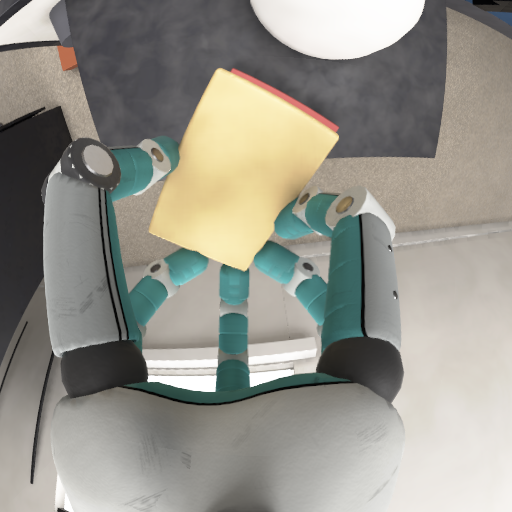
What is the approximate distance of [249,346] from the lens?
0.822 m

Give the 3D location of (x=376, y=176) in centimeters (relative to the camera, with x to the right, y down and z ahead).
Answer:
(53.5, -35.3, 100.6)

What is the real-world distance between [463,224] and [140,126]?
170.3cm

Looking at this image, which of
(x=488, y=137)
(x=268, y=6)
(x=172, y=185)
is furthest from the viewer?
(x=488, y=137)

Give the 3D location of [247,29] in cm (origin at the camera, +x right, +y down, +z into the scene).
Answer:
(-1.2, -31.8, 25.7)

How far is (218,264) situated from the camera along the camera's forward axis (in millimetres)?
1227

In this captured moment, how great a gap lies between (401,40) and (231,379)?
19.37 inches

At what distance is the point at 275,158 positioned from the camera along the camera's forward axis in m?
0.105

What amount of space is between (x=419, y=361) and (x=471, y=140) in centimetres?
107.1

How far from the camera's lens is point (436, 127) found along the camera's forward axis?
0.351 metres

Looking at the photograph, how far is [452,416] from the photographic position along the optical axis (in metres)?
0.546

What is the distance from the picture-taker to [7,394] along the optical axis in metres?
0.693

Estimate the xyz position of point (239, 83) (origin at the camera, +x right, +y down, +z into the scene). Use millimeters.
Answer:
(-7, -68, 84)

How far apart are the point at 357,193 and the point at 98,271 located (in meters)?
0.073

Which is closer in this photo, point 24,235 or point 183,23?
point 183,23

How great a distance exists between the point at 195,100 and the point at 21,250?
70.4 cm

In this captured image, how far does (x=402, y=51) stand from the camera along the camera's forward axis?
0.871 feet

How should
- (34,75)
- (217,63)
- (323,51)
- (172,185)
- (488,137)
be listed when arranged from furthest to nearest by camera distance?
1. (488,137)
2. (34,75)
3. (217,63)
4. (323,51)
5. (172,185)

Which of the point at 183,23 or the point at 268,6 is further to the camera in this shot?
the point at 183,23

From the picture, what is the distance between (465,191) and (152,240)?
170.4 cm

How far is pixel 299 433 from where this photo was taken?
0.028 metres

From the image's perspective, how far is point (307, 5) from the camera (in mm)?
155
